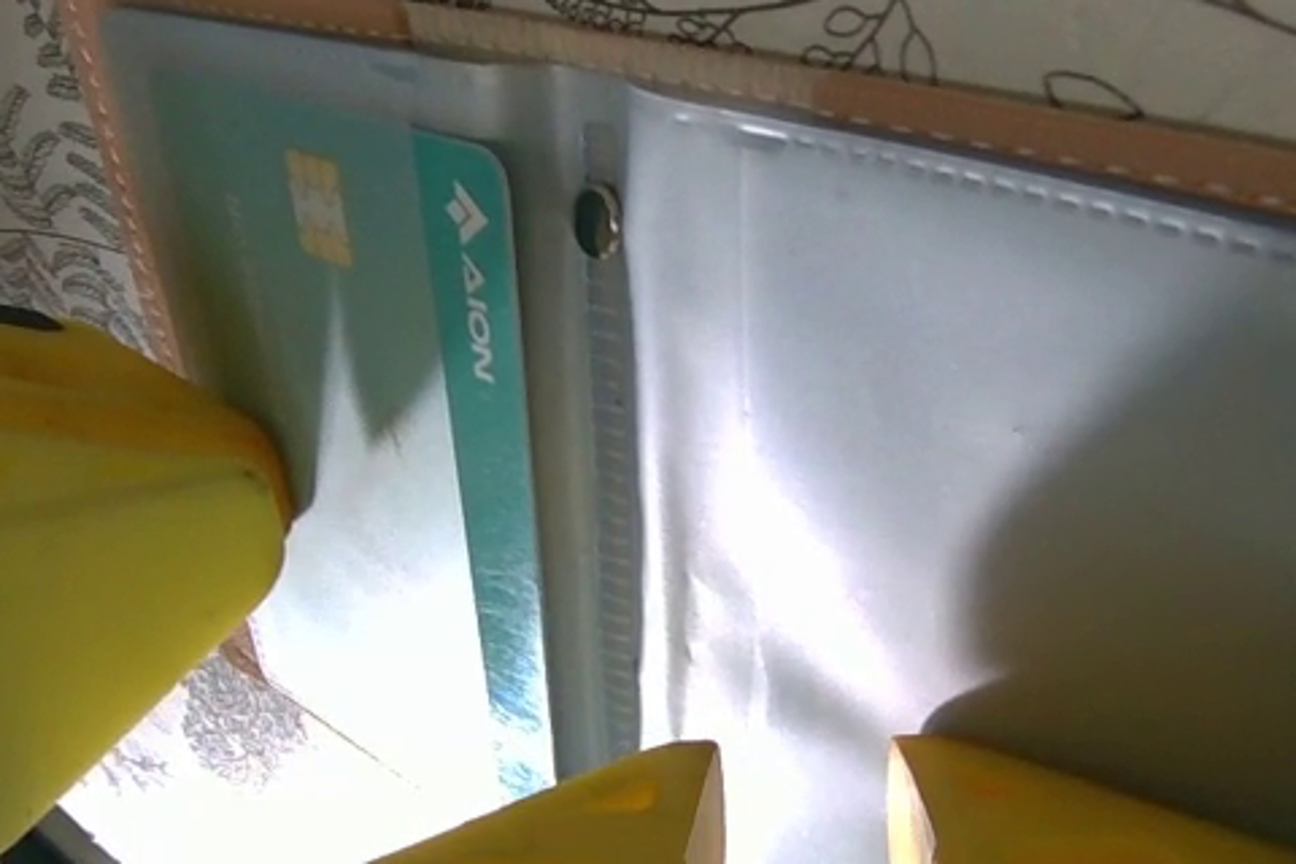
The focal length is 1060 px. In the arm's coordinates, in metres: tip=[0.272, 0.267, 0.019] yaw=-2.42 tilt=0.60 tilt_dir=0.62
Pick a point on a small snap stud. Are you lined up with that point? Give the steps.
Small snap stud: pixel (595, 225)
Going straight down, the gripper lands at: (845, 753)
Offset right in the picture ≈ -0.024 m
Offset up in the picture ≈ 0.048 m
Picture right, in the arm's axes = (cos(yaw), sin(yaw)) = (cos(-2.42), sin(-2.42)) = (-0.751, -0.661)
Picture up, in the arm's axes = (-sin(yaw), cos(yaw)) = (0.661, -0.751)
Move = offset right · picture right + offset up · picture up = -0.024 · (-0.751, -0.661) + 0.048 · (0.661, -0.751) = (0.050, -0.020) m
Target = tip + move = (0.272, 0.267) + (0.050, -0.020) = (0.322, 0.247) m
Distance to move = √(0.050² + (-0.020)²) = 0.054 m
Lined up (within 0.02 m)? 0.054 ≥ 0.02, so no
